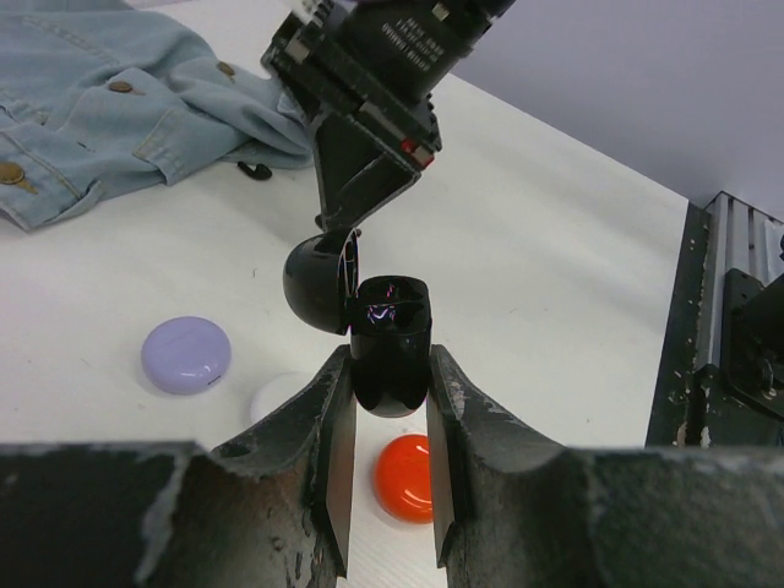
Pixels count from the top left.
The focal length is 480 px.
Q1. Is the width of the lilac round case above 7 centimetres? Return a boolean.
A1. False

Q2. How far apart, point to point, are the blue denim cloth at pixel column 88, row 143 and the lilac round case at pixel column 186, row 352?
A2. 20.5 centimetres

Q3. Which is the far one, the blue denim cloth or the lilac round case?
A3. The blue denim cloth, I'd say.

